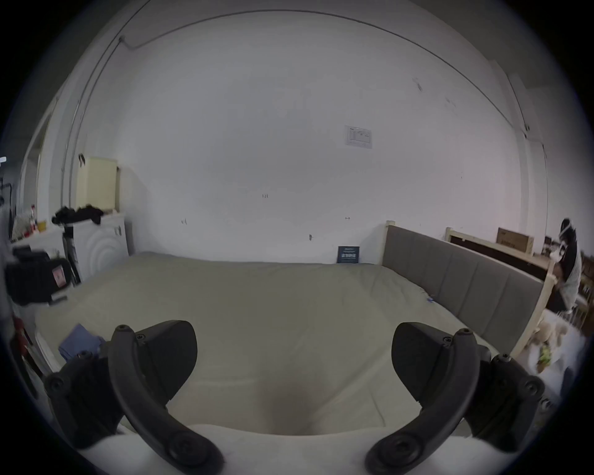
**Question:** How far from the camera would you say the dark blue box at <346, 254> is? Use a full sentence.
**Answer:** From the lens, the dark blue box at <346, 254> is about 132.8 cm away.

